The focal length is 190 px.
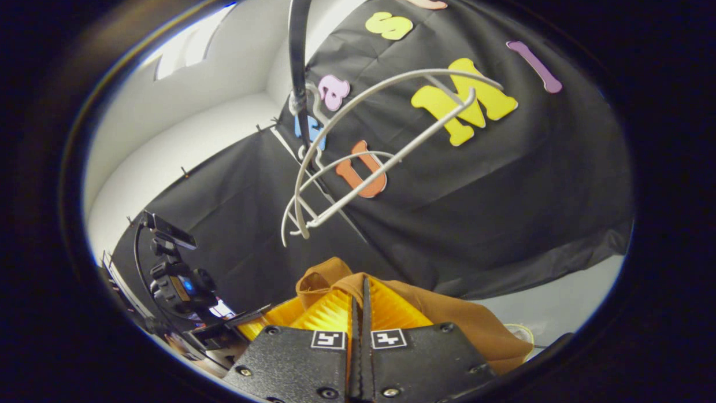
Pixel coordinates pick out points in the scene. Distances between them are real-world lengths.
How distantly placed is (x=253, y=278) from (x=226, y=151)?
3.478 ft

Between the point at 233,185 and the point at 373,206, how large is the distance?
3.215ft

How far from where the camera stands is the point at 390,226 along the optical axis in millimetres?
944

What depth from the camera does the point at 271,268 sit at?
3.837 feet

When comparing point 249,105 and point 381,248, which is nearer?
point 381,248

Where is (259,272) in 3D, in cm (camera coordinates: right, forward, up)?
(-71.5, 111.5, -57.2)

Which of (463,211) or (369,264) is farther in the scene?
(369,264)

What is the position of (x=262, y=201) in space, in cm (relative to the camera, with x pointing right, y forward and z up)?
(-65.2, 114.5, 0.3)

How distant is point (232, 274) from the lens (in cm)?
98.6

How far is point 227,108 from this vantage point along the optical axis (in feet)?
5.060

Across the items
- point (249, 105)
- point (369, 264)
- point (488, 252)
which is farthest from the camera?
point (249, 105)

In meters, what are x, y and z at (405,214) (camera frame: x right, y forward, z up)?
(0.233, 0.880, -0.070)

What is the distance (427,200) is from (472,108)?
0.482 metres

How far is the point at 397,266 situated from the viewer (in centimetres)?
100.7

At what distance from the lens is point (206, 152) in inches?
58.36

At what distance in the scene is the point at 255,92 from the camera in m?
1.647

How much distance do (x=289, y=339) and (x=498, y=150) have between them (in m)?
0.761

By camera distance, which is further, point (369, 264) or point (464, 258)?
point (369, 264)

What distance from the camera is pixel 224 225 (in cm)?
106.1

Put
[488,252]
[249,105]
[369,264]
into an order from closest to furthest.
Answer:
[488,252] → [369,264] → [249,105]

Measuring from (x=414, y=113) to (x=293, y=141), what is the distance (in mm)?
712

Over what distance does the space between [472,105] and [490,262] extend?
0.806 meters

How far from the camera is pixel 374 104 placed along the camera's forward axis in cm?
72.0
